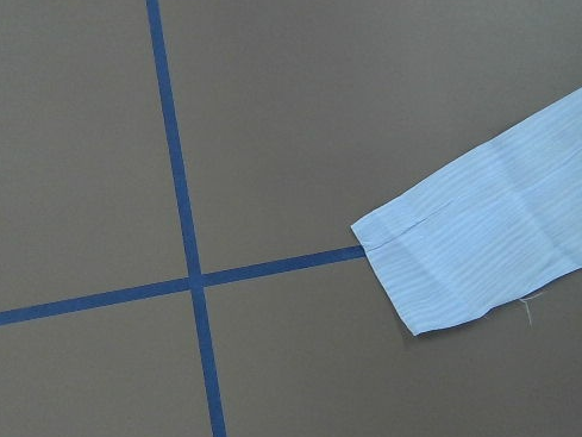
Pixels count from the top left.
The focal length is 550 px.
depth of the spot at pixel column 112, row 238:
435mm
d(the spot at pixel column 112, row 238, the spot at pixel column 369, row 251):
203mm
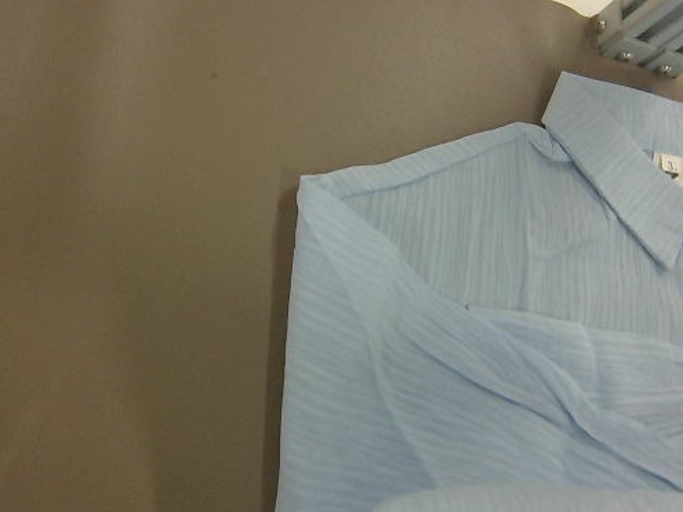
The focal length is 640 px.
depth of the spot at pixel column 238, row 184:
337mm
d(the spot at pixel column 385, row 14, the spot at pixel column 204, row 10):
112mm
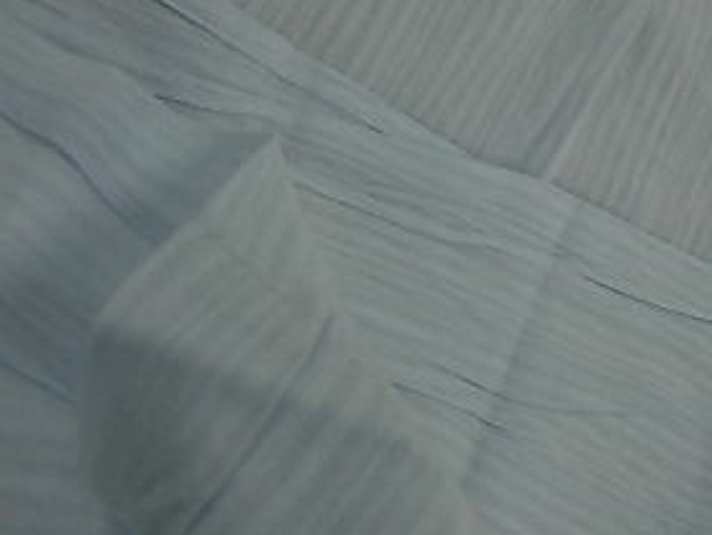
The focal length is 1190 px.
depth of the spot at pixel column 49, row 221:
263mm
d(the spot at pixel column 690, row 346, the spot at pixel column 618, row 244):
44mm
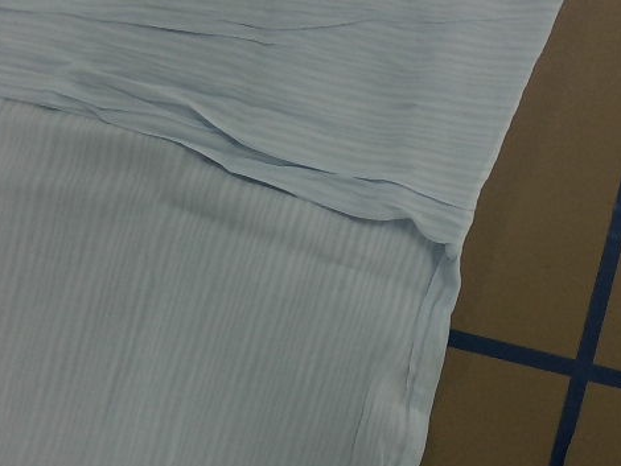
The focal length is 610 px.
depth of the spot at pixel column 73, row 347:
337mm
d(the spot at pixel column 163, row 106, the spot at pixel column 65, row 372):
153mm
